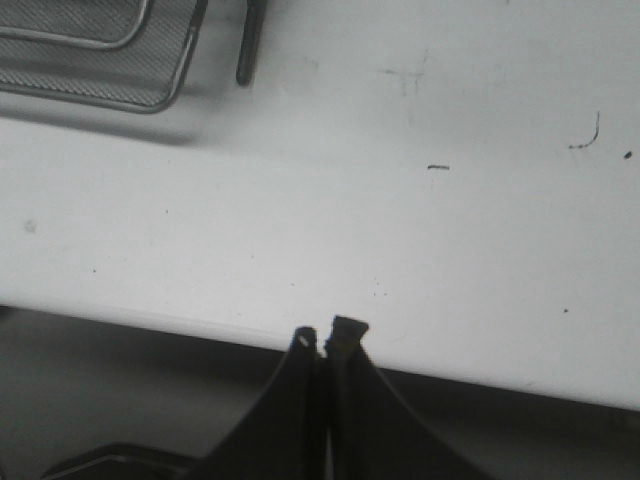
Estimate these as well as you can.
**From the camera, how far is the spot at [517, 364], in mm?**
~307 mm

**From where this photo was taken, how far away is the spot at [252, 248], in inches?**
~13.2 in

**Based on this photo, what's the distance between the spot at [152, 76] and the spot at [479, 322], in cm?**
~28.4 cm

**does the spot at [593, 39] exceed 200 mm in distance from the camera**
Yes

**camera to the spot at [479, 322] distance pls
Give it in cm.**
~31.5 cm

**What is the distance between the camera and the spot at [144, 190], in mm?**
~348 mm

